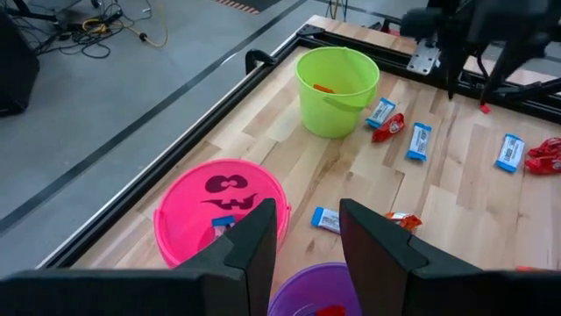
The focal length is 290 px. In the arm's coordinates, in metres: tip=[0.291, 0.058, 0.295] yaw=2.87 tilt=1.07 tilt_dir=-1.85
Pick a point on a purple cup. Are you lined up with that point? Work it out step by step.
Purple cup: at (318, 289)
Where the gripper would land if lowered vertically: below the picture
Error right in the picture ≈ 0.033 m
Error up in the picture ≈ 0.040 m
Picture right, in the arm's axes = (cos(yaw), sin(yaw)) = (cos(2.87), sin(2.87)) = (-0.963, 0.268)
Picture up, in the arm's axes = (-sin(yaw), cos(yaw)) = (-0.268, -0.963)
Move = error right · picture right + error up · picture up = 0.033 · (-0.963, 0.268) + 0.040 · (-0.268, -0.963) = (-0.042, -0.030) m
Target = tip + move = (0.291, 0.058) + (-0.042, -0.030) = (0.249, 0.028) m
Length of the move = √((-0.042)² + (-0.030)²) = 0.052 m
Lined up (within 0.02 m)? 0.052 ≥ 0.02, so no
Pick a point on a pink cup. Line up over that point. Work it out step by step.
Pink cup: at (224, 187)
Where the gripper would land if lowered vertically: below the picture
Error right in the picture ≈ -0.087 m
Error up in the picture ≈ 0.175 m
Picture right, in the arm's axes = (cos(yaw), sin(yaw)) = (cos(2.87), sin(2.87)) = (-0.963, 0.268)
Picture up, in the arm's axes = (-sin(yaw), cos(yaw)) = (-0.268, -0.963)
Move = error right · picture right + error up · picture up = -0.087 · (-0.963, 0.268) + 0.175 · (-0.268, -0.963) = (0.037, -0.192) m
Target = tip + move = (0.291, 0.058) + (0.037, -0.192) = (0.328, -0.134) m
Length of the move = √(0.037² + (-0.192)²) = 0.196 m
Lined up to begin with (within 0.02 m)? 0.196 ≥ 0.02, so no
